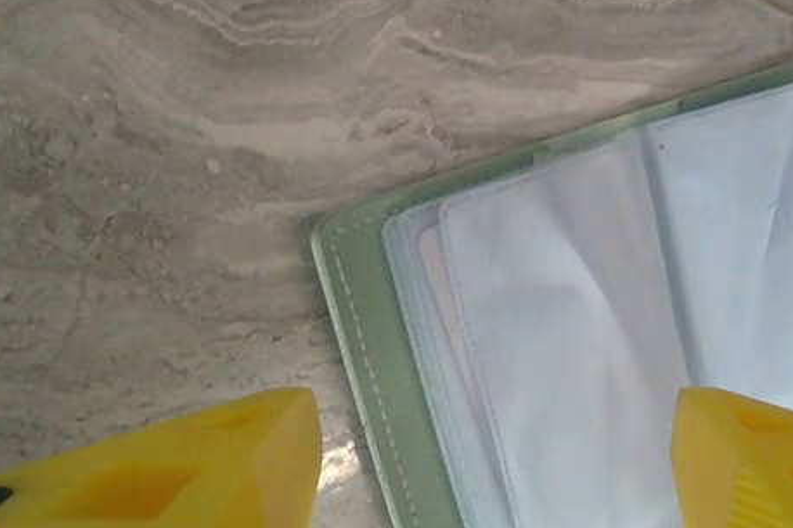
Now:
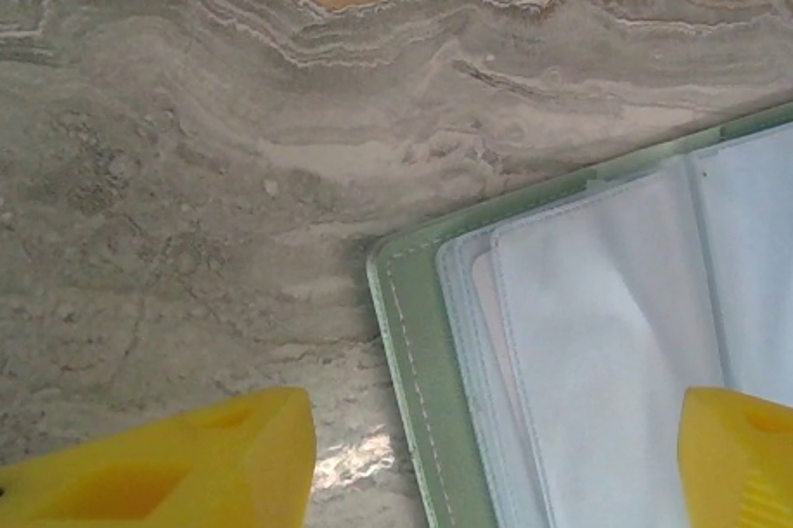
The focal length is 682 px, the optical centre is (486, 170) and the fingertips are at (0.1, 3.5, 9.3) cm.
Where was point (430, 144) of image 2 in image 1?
[377, 121]
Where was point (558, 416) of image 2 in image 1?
[513, 387]
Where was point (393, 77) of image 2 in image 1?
[337, 54]
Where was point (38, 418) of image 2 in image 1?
out of view
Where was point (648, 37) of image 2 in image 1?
[601, 11]
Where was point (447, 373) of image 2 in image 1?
[397, 347]
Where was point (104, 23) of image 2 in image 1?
[35, 4]
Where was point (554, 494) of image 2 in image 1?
[512, 463]
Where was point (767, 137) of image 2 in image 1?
[729, 109]
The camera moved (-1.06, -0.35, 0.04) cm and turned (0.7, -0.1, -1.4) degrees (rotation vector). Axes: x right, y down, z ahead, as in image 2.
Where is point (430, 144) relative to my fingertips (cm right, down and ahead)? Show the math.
Match in image 1: (377, 121)
Lens distortion: small
Corrected for the turn = (377, 121) rotated by (-0.7, 0.1, 1.4) degrees = (379, 127)
Disparity in x = 379 − 430 = -51 px
Pixels from centre = 379 − 486 = -107 px
Depth = (focal length × move right − pixels from centre × move ahead) / disparity = (682 × (-1.06) − (-107) × 0.04) / (-51) = (-722.92 − (-4.28)) / (-51) = -718.64 / (-51) = 14.1 cm
Right of the camera = (x − centre x) × depth / focal length = (430 − 486) × 14.1 / 682 = -1.2 cm
Down from the camera = (y − centre y) × depth / focal length = (144 − 170) × 14.1 / 682 = -0.5 cm
From the fingertips = (right, down, depth) − fingertips = (-1.2, -0.5, 14.1) − (0.1, 3.5, 9.3) = (-1.3, -4.0, 4.8) cm
Between the fingers? no
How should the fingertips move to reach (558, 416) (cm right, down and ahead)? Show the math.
Match in image 1: (513, 387)
Lens distortion: small
Corrected for the turn = (513, 387) rotated by (-0.7, 0.1, 1.4) degrees = (509, 397)
Disparity in x = 509 − 558 = -49 px
Pixels from centre = 509 − 486 = 23 px
Depth = (focal length × move right − pixels from centre × move ahead) / disparity = (682 × (-1.06) − 23 × 0.04) / (-49) = (-722.92 − 0.92) / (-49) = -723.84 / (-49) = 14.8 cm
Right of the camera = (x − centre x) × depth / focal length = (558 − 486) × 14.8 / 682 = 1.6 cm
Down from the camera = (y − centre y) × depth / focal length = (416 − 170) × 14.8 / 682 = 5.3 cm
From the fingertips = (right, down, depth) − fingertips = (1.6, 5.3, 14.8) − (0.1, 3.5, 9.3) = (1.5, 1.8, 5.5) cm
Between the fingers? no
